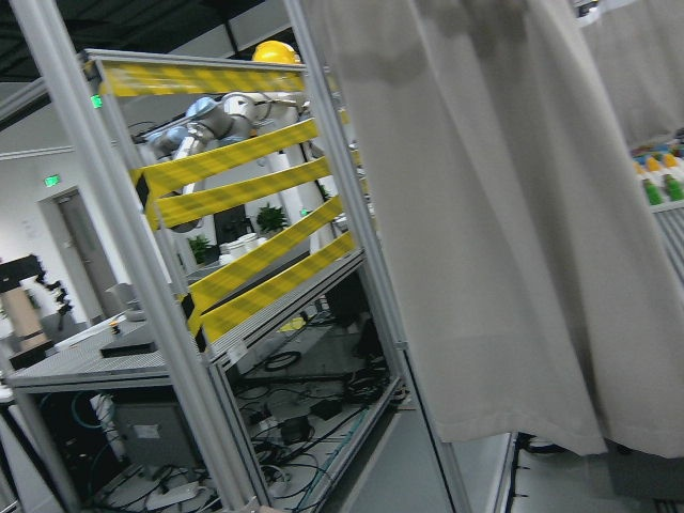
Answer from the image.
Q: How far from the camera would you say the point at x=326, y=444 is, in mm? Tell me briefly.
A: That's 2187 mm.
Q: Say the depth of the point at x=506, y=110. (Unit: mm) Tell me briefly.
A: Roughly 930 mm from the viewpoint.
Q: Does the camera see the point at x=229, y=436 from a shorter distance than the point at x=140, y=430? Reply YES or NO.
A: YES.
